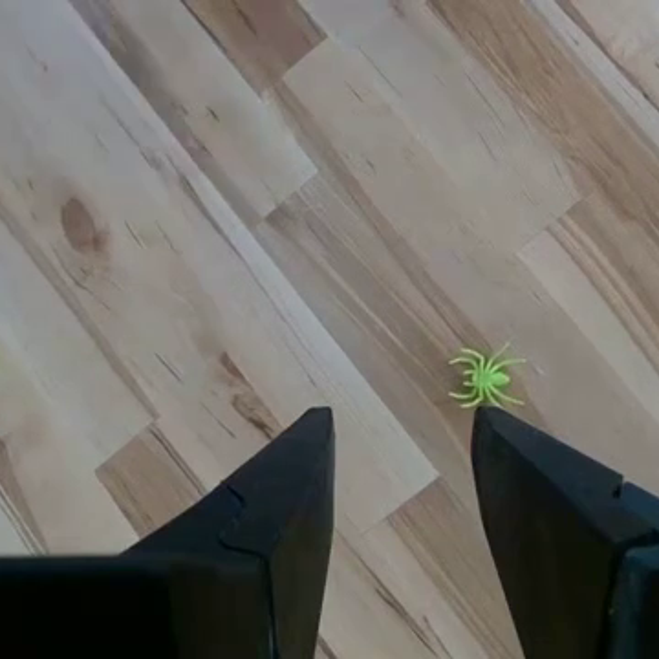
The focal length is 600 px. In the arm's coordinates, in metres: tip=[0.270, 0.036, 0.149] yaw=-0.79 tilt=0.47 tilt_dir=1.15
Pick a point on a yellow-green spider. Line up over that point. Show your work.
Yellow-green spider: at (489, 378)
Where the gripper would land: (443, 398)
Error right in the image ≈ 0.020 m
Error up in the image ≈ 0.009 m
Image right, in the arm's axes = (cos(yaw), sin(yaw)) = (cos(-0.79), sin(-0.79)) = (0.704, -0.710)
Image up, in the arm's axes = (-sin(yaw), cos(yaw)) = (0.710, 0.704)
Move = error right × image right + error up × image up = 0.020 × (0.704, -0.710) + 0.009 × (0.710, 0.704) = (0.020, -0.008) m
New position = tip + move = (0.270, 0.036) + (0.020, -0.008) = (0.290, 0.028) m
Length of the move = √(0.020² + (-0.008)²) = 0.022 m
Already lined up (within 0.02 m)? 0.022 ≥ 0.02, so no
